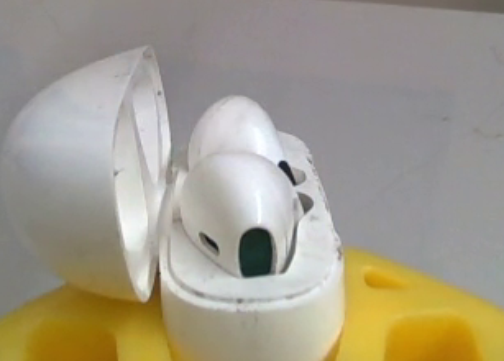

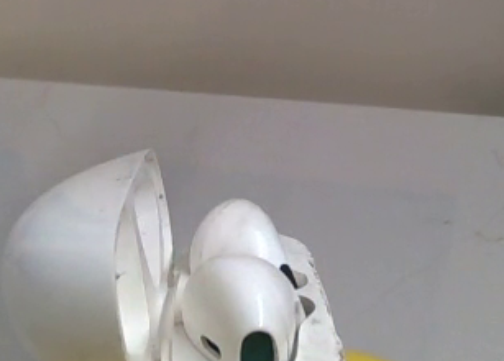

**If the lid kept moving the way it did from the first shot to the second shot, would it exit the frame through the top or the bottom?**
The bottom

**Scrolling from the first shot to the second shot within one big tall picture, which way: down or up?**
Up

